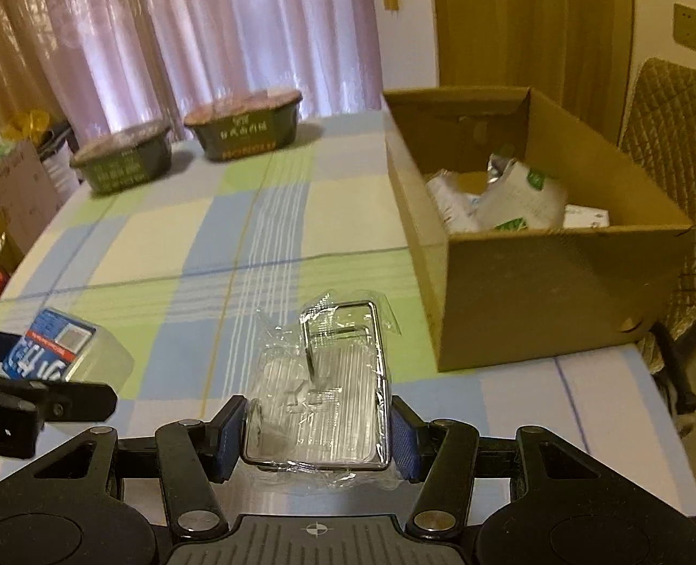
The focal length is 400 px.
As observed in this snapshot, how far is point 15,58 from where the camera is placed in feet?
3.732

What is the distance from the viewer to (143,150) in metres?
0.600

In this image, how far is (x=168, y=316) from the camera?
1.286ft

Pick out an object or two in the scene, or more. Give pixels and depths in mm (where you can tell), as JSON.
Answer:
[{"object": "clear plastic packet", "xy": [323, 393]}, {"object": "cardboard box", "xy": [533, 280], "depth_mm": 248}]

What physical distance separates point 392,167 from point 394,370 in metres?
0.248

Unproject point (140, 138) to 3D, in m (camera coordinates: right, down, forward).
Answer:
(-0.350, -0.255, 0.599)

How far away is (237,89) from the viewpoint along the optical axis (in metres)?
1.482

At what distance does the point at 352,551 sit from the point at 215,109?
0.713 m

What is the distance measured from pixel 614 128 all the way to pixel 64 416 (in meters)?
1.135

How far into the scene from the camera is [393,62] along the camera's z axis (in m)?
1.158

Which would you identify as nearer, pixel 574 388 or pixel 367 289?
pixel 574 388

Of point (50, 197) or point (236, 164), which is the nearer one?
point (236, 164)

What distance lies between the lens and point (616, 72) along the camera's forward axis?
0.701 metres

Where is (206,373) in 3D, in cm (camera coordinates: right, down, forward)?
(-12.4, 7.9, 33.2)

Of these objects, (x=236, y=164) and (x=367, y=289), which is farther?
(x=236, y=164)

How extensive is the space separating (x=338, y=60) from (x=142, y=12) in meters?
0.806

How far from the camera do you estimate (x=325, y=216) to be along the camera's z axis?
19.62 inches

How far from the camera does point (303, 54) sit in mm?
1403
